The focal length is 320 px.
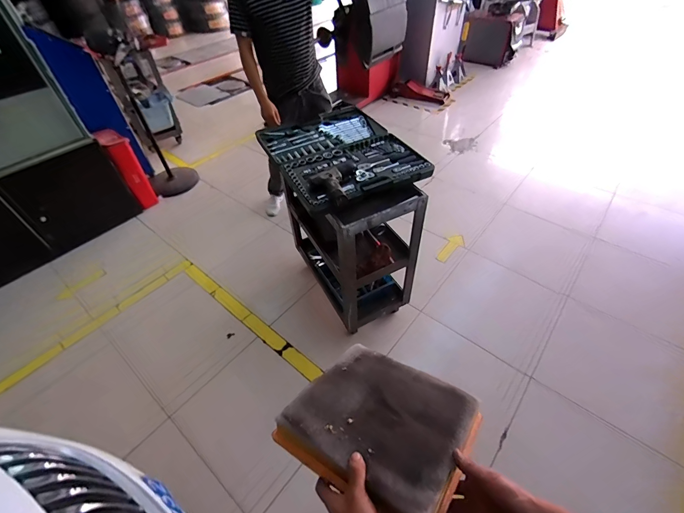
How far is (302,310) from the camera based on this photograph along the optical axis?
1.86 metres

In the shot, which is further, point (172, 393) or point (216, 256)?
point (216, 256)

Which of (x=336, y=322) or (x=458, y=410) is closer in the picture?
(x=458, y=410)

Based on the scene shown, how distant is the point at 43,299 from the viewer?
2132 mm

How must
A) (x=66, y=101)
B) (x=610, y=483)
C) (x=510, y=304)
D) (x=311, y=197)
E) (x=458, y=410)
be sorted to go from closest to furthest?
(x=458, y=410) < (x=311, y=197) < (x=610, y=483) < (x=510, y=304) < (x=66, y=101)

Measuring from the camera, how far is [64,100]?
200.9 cm

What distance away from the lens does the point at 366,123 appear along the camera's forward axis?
157.5 centimetres

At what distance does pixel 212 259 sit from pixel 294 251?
604mm

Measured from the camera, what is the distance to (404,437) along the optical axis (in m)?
0.50

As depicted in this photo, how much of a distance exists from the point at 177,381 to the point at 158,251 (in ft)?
3.63

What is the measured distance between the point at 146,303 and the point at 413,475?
2063mm

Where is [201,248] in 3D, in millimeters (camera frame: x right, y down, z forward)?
(-1006, -61, 2345)

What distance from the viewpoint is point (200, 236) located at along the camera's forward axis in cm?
244.7

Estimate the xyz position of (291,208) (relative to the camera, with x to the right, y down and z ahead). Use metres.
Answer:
(-0.272, -0.264, 1.765)

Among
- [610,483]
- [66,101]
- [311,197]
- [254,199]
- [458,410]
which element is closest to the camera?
[458,410]

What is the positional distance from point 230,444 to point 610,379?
1808 millimetres

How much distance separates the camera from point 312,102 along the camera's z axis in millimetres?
1987

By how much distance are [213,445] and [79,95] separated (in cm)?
226.6

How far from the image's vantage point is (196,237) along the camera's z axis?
2.45 meters

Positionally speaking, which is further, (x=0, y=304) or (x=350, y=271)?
(x=0, y=304)

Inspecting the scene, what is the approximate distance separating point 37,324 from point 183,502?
4.935 ft

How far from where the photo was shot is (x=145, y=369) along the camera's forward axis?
1.72 metres

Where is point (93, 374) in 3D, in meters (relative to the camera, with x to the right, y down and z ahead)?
(-1.270, 0.603, 1.679)
